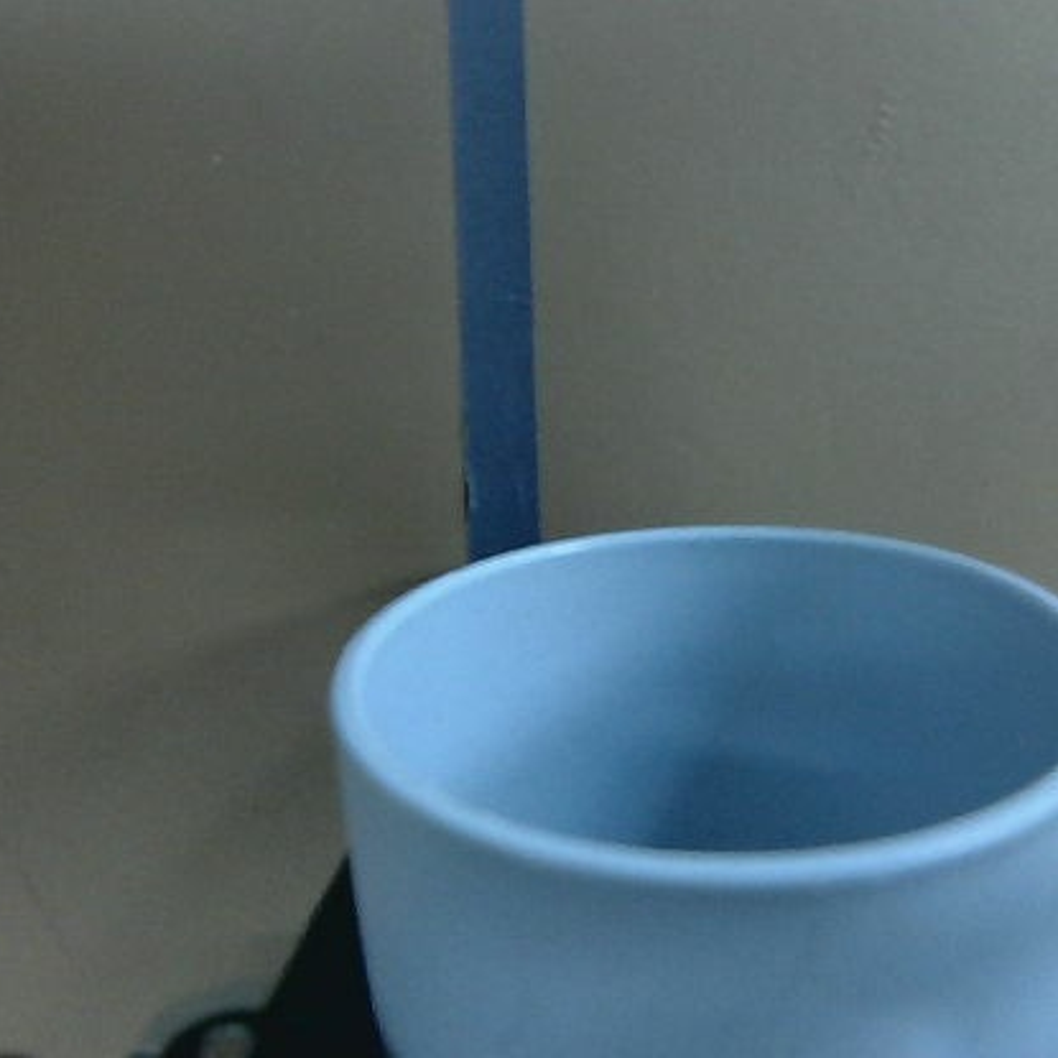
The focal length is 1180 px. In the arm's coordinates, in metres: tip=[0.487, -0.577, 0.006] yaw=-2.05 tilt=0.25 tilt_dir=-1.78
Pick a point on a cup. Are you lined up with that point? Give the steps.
Cup: at (699, 791)
Where the gripper would land: (679, 843)
Error right in the image ≈ -0.004 m
Error up in the image ≈ 0.016 m
Image right, in the arm's axes = (cos(yaw), sin(yaw)) = (cos(-2.05), sin(-2.05)) = (-0.461, -0.887)
Image up, in the arm's axes = (-sin(yaw), cos(yaw)) = (0.887, -0.461)
Move = error right · image right + error up · image up = -0.004 · (-0.461, -0.887) + 0.016 · (0.887, -0.461) = (0.016, -0.004) m
Goal = tip + move = (0.487, -0.577) + (0.016, -0.004) = (0.503, -0.581) m
Distance to move = √(0.016² + (-0.004)²) = 0.016 m
Lined up (within 0.02 m)? 0.016 < 0.02, so yes
